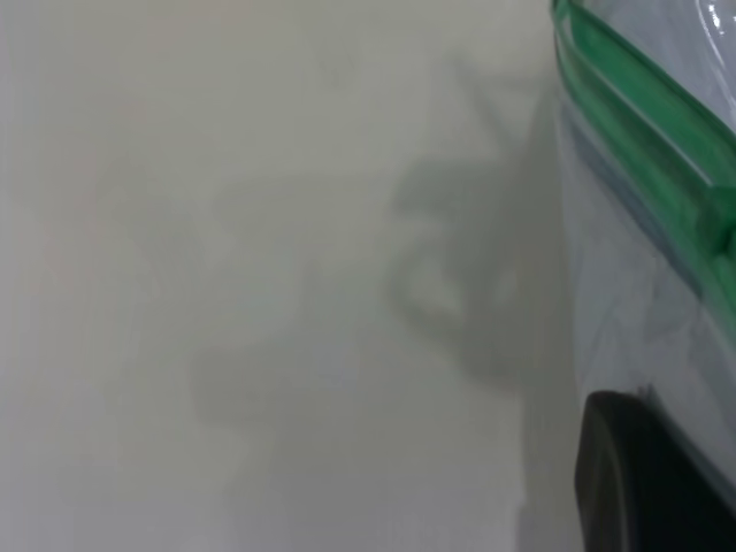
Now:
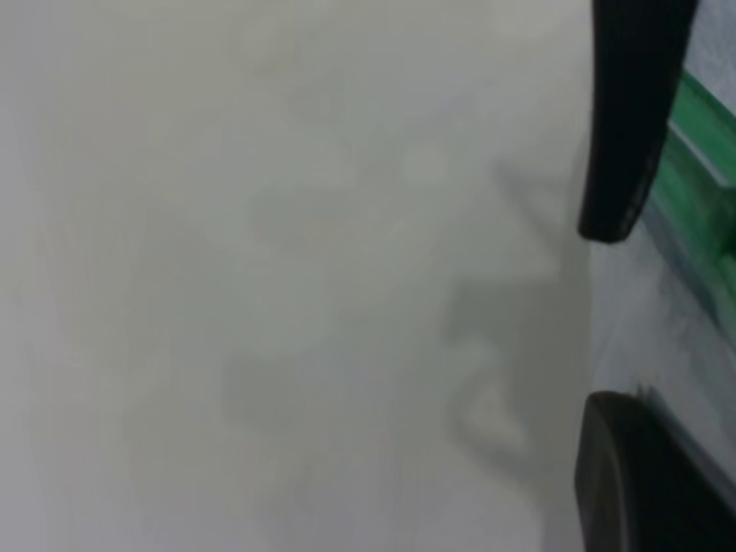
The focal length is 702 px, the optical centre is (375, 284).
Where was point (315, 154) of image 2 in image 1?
[292, 70]
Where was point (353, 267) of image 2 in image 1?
[324, 177]
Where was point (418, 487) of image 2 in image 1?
[376, 379]
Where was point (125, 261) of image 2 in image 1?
[97, 163]
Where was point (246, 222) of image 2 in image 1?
[220, 131]
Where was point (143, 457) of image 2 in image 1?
[107, 347]
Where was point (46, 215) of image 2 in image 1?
[18, 116]
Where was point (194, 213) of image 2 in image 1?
[169, 120]
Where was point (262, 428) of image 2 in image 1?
[227, 323]
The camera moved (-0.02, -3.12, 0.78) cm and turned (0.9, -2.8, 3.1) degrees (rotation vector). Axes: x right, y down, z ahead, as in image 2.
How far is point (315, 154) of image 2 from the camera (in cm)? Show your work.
Same point in image 1: (292, 70)
Lens distortion: small
With the camera's turn undone = (292, 70) rotated by (-0.9, 2.8, -3.1) degrees = (316, 87)
Parallax in y = 87 - 154 = -67 px
Pixels from centre = 87 - 284 = -197 px
Depth = (focal length × move down - pixels from centre × move ahead) / parallax = (702 × (-3.12) - (-197) × 0.78) / (-67) = (-2190.24 - (-153.66)) / (-67) = -2036.58 / (-67) = 30.4 cm
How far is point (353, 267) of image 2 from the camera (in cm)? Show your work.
Same point in image 1: (324, 177)
Lens distortion: small
With the camera's turn undone = (324, 177) rotated by (-0.9, 2.8, -3.1) degrees = (353, 190)
Parallax in y = 190 - 267 = -77 px
Pixels from centre = 190 - 284 = -94 px
Depth = (focal length × move down - pixels from centre × move ahead) / parallax = (702 × (-3.12) - (-94) × 0.78) / (-77) = (-2190.24 - (-73.32)) / (-77) = -2116.92 / (-77) = 27.5 cm
